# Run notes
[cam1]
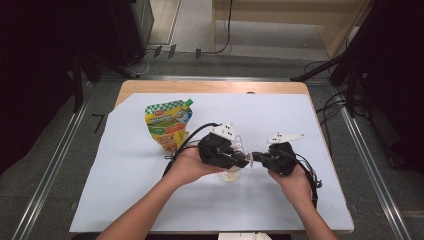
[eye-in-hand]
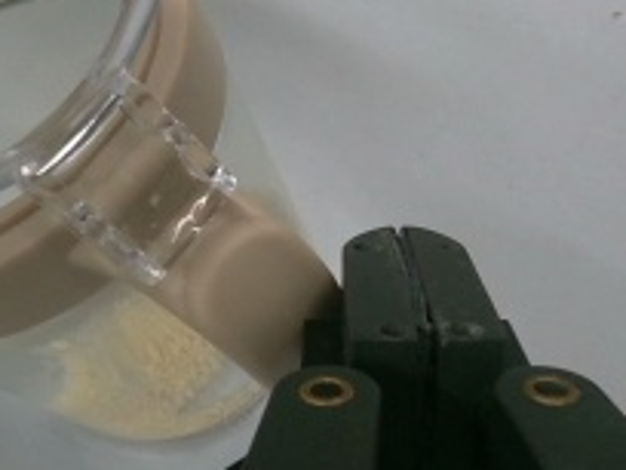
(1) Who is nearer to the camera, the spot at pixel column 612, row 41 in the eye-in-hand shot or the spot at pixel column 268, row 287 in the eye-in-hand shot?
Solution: the spot at pixel column 268, row 287 in the eye-in-hand shot
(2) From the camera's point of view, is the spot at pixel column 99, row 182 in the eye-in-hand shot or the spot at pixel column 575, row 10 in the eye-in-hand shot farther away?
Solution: the spot at pixel column 575, row 10 in the eye-in-hand shot
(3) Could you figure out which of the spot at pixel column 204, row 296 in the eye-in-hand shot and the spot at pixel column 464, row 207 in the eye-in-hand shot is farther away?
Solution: the spot at pixel column 464, row 207 in the eye-in-hand shot
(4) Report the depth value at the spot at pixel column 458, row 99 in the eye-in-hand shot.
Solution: roughly 8 in
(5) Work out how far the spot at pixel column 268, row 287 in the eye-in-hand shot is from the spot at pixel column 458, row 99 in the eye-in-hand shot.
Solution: roughly 5 in
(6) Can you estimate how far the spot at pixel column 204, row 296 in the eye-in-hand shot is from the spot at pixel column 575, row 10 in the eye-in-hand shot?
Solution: roughly 7 in
